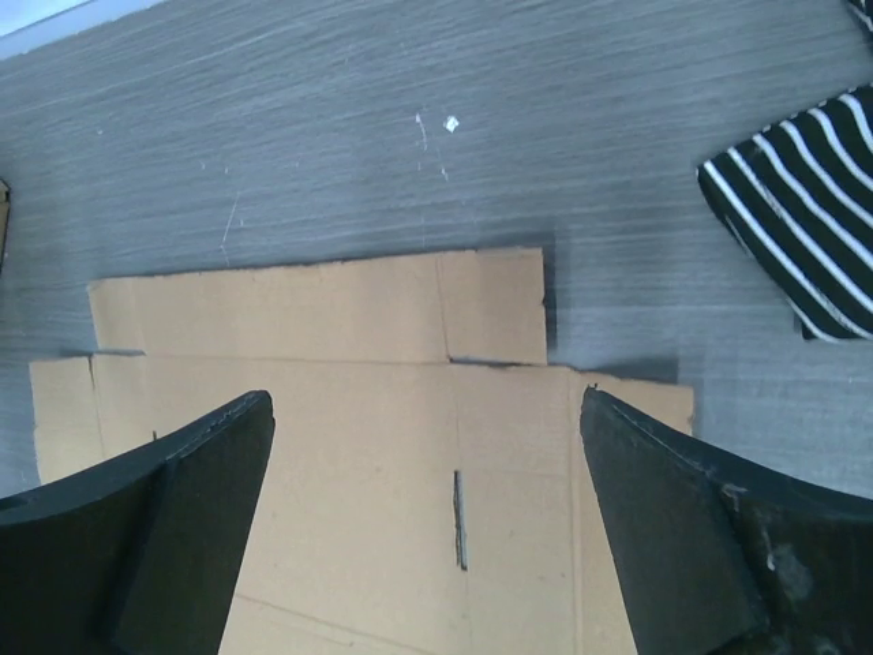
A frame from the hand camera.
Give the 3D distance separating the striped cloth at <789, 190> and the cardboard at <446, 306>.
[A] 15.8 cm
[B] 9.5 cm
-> [A]
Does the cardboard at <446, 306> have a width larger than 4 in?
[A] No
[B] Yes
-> [A]
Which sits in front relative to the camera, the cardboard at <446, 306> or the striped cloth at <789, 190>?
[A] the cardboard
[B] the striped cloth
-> [B]
